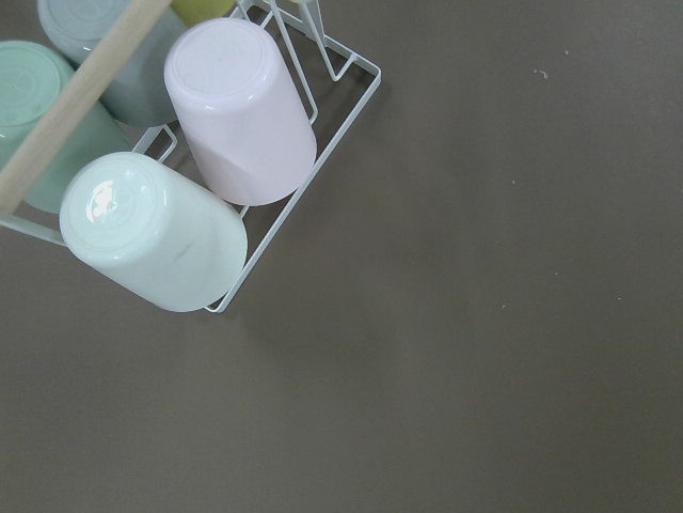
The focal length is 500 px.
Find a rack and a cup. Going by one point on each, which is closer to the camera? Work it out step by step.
Rack: at (310, 21), depth ≈ 30.6 cm
Cup: at (242, 118), depth ≈ 24.1 cm
Compare the depths: 24.1 < 30.6
Closer to the camera: cup
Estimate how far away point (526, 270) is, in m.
0.372
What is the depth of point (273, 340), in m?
0.376
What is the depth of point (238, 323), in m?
0.380
